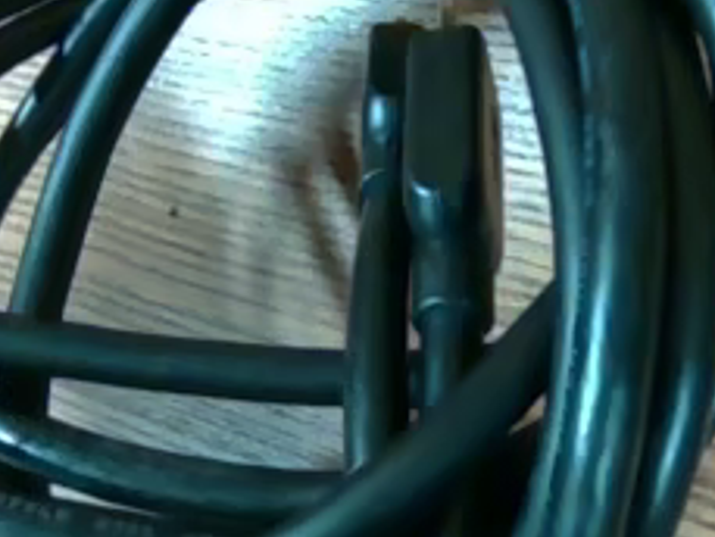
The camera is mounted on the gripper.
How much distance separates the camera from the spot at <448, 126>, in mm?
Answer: 92 mm
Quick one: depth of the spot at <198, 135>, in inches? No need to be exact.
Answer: 8 in
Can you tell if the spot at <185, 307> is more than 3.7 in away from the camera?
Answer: yes
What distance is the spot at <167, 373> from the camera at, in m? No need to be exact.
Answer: 0.10 m
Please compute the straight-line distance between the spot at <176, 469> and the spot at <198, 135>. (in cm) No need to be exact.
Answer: 11 cm
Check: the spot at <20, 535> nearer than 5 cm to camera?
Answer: no
